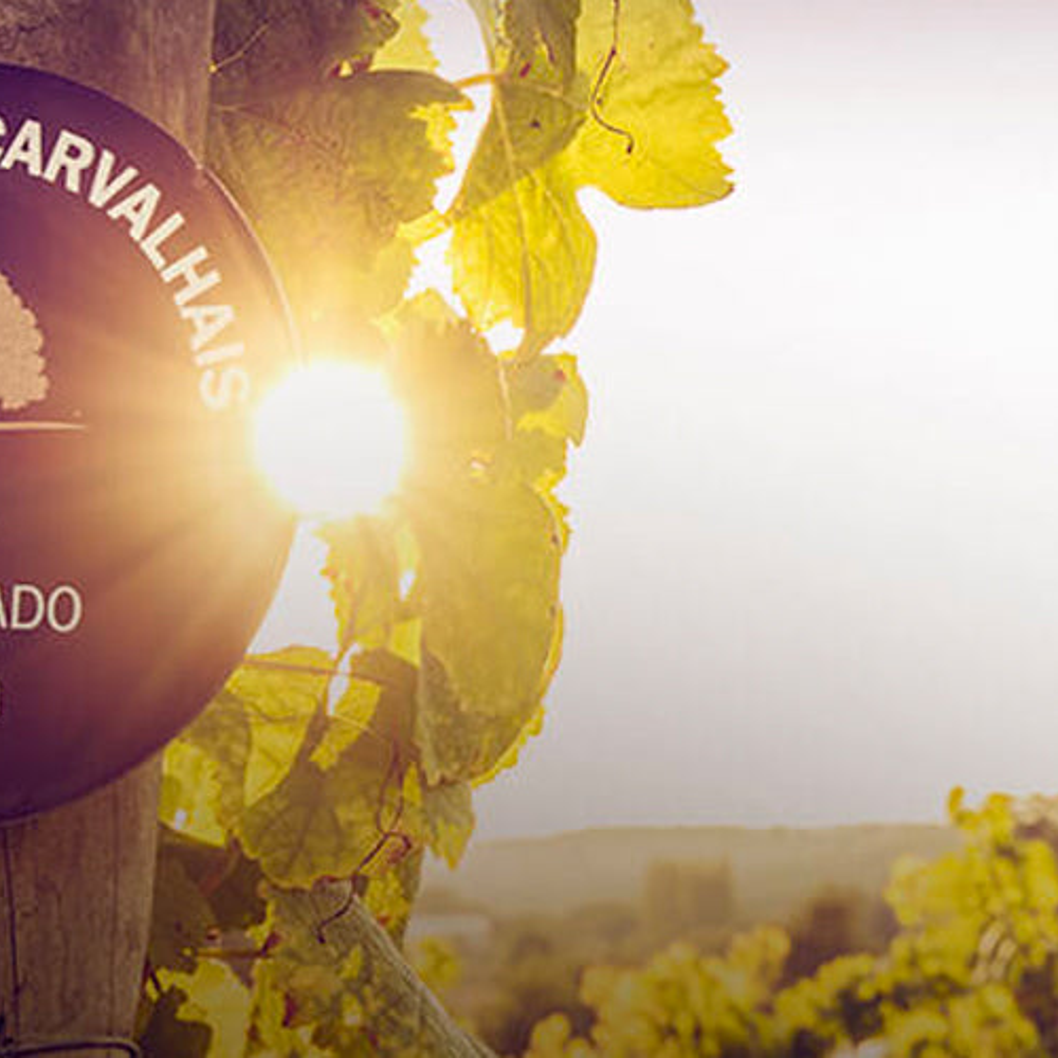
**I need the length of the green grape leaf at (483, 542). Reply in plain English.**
0.120 metres or so.

